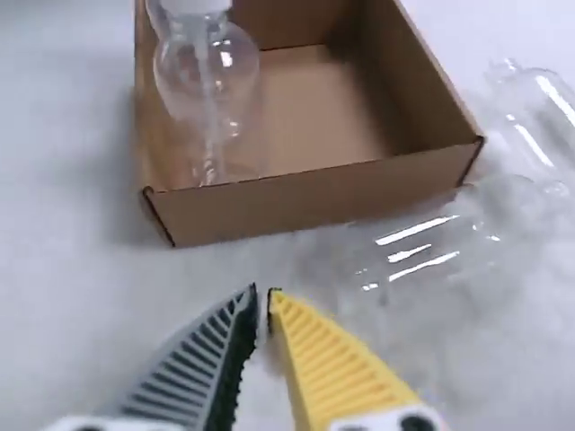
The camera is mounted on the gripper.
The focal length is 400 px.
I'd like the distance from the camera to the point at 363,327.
19.8 centimeters

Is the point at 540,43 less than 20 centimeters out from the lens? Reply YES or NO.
NO

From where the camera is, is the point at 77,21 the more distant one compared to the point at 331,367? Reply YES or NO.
YES

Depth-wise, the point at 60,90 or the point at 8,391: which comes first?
The point at 8,391

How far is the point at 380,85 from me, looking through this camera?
29.5 centimeters

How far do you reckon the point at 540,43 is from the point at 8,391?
40.3 centimeters

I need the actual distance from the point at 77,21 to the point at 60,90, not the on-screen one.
8.5 centimeters

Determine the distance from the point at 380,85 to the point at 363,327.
18.1 centimeters

